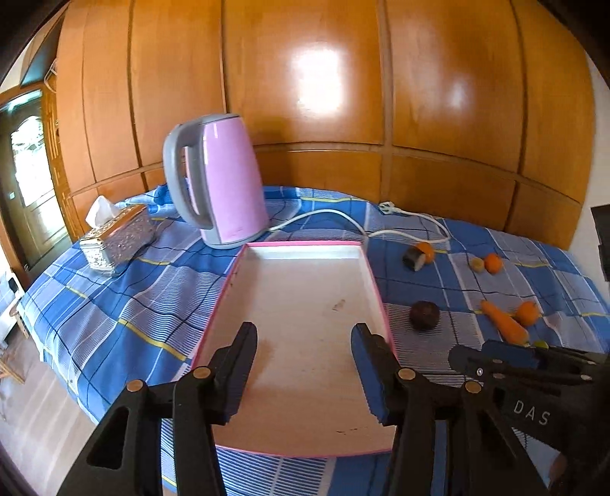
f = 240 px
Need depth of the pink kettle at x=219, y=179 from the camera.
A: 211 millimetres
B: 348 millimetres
B
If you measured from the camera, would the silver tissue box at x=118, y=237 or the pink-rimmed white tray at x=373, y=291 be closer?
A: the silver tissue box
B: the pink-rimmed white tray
B
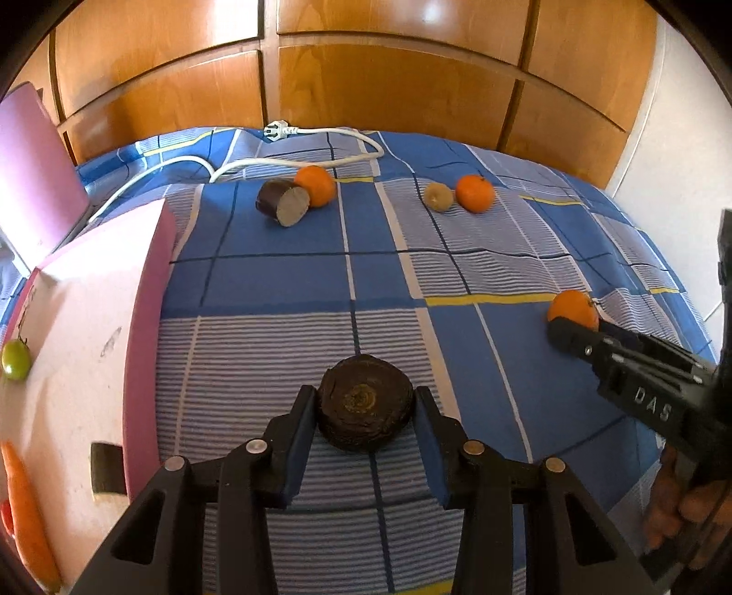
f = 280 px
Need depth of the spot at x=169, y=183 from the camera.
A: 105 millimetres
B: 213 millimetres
B
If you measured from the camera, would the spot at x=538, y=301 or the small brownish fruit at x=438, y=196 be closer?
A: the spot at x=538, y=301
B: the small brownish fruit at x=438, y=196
A
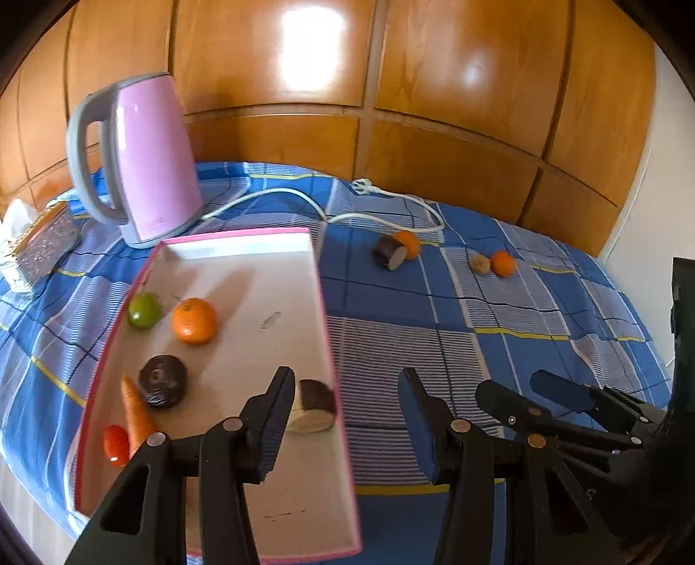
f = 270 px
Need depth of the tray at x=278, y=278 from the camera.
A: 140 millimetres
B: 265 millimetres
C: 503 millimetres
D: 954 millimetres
B
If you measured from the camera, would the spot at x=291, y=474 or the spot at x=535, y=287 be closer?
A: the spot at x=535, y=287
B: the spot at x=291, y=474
B
